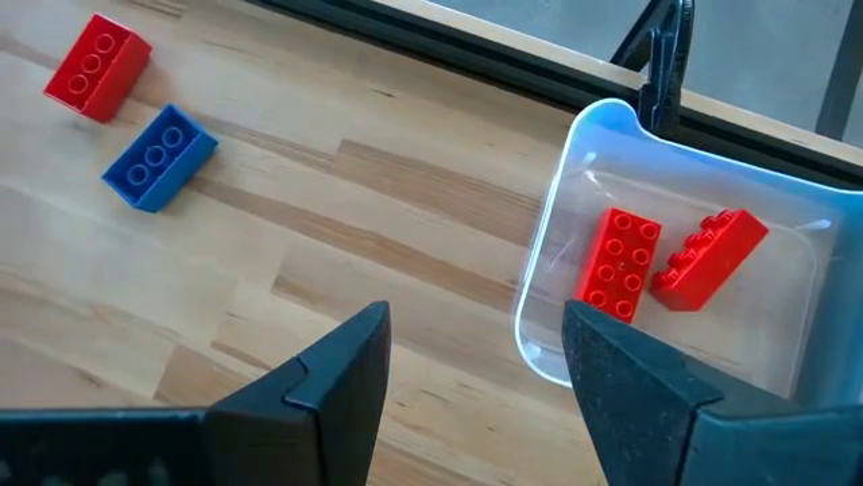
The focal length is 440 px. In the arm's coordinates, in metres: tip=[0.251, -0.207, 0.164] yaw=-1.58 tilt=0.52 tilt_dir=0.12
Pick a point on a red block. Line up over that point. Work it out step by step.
Red block: pixel (96, 66)
Spot straight below the gripper: (476, 315)
Offset right in the picture ≈ -0.256 m
Offset up in the picture ≈ 0.165 m
Picture right, in the arm's axes = (cos(yaw), sin(yaw)) = (cos(-1.58), sin(-1.58)) = (-0.009, -1.000)
Picture up, in the arm's axes = (-sin(yaw), cos(yaw)) = (1.000, -0.009)
Move = offset right * picture right + offset up * picture up = -0.256 * (-0.009, -1.000) + 0.165 * (1.000, -0.009) = (0.167, 0.255) m
Goal = tip + move = (0.251, -0.207) + (0.167, 0.255) = (0.418, 0.048) m
Length of the move = sqrt(0.167^2 + 0.255^2) = 0.305 m
Lined up already (within 0.02 m)? 0.305 >= 0.02, so no
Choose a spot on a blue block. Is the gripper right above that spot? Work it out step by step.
Blue block: pixel (159, 157)
Spot straight below the gripper: (476, 315)
Offset right in the picture ≈ -0.206 m
Offset up in the picture ≈ 0.101 m
Picture right, in the arm's axes = (cos(yaw), sin(yaw)) = (cos(-1.58), sin(-1.58)) = (-0.009, -1.000)
Picture up, in the arm's axes = (-sin(yaw), cos(yaw)) = (1.000, -0.009)
Move = offset right * picture right + offset up * picture up = -0.206 * (-0.009, -1.000) + 0.101 * (1.000, -0.009) = (0.103, 0.205) m
Goal = tip + move = (0.251, -0.207) + (0.103, 0.205) = (0.354, -0.002) m
Length of the move = sqrt(0.103^2 + 0.205^2) = 0.229 m
Lined up (within 0.02 m)? 0.229 >= 0.02, so no
